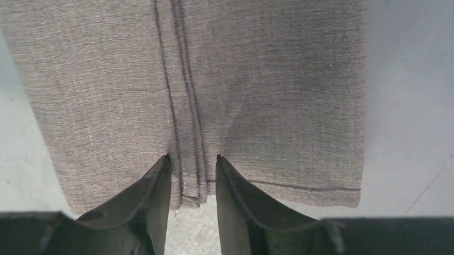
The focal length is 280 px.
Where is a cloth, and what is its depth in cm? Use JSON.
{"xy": [195, 68], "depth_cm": 13.4}
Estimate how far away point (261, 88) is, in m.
0.13
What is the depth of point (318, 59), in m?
0.12
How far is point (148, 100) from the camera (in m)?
0.14
